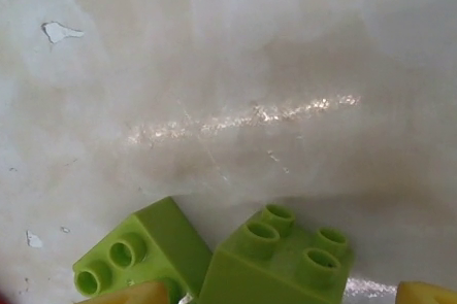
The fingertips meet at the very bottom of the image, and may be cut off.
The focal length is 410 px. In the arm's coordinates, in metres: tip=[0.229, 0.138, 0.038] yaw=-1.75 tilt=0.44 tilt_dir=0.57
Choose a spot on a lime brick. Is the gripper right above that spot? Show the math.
Lime brick: at (269, 283)
Spot straight below the gripper: (283, 300)
Offset right in the image: about -0.003 m
Offset up in the image: about 0.004 m
Image right, in the arm's axes = (cos(yaw), sin(yaw)) = (cos(-1.75), sin(-1.75)) = (-0.178, -0.984)
Image up, in the arm's axes = (-sin(yaw), cos(yaw)) = (0.984, -0.178)
Move = offset right * image right + offset up * image up = -0.003 * (-0.178, -0.984) + 0.004 * (0.984, -0.178) = (0.004, 0.002) m
New position = tip + move = (0.229, 0.138) + (0.004, 0.002) = (0.233, 0.140) m
Length of the move = sqrt(0.004^2 + 0.002^2) = 0.004 m
Lined up (within 0.02 m)? 0.004 < 0.02, so yes
